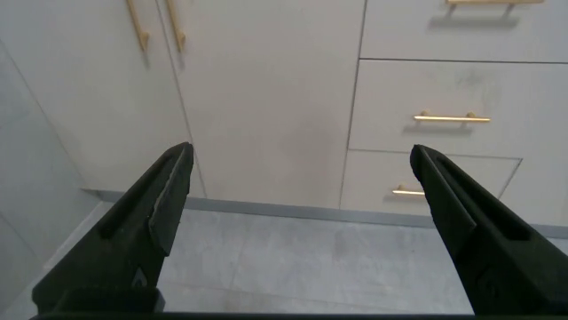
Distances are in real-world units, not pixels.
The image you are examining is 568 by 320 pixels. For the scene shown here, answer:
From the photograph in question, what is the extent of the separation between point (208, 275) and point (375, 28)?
70.0 cm

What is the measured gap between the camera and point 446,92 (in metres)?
0.559

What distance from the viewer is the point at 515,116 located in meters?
0.575

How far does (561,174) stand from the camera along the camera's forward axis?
2.114 ft

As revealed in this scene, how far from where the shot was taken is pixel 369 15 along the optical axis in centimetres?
49.5

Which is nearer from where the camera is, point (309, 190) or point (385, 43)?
point (385, 43)

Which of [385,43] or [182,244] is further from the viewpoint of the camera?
[182,244]

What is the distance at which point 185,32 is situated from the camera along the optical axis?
56.1 centimetres

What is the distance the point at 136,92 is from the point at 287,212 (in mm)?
513

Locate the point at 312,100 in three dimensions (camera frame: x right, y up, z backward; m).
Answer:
(0.062, 0.122, -0.604)

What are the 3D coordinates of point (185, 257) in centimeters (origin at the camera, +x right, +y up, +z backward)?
(-27.8, -27.7, -82.1)

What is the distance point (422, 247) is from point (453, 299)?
0.141 meters

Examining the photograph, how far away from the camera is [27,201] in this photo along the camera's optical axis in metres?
0.747

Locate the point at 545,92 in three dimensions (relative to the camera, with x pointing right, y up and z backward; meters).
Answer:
(0.492, 0.125, -0.540)

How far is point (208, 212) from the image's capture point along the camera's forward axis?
0.931 meters

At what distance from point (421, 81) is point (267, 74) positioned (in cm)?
29.7

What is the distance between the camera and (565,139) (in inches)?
23.30

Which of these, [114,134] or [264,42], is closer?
[264,42]

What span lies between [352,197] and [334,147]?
0.166 metres

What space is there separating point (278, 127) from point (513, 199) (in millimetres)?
600

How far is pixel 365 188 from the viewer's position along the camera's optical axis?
72.6 cm
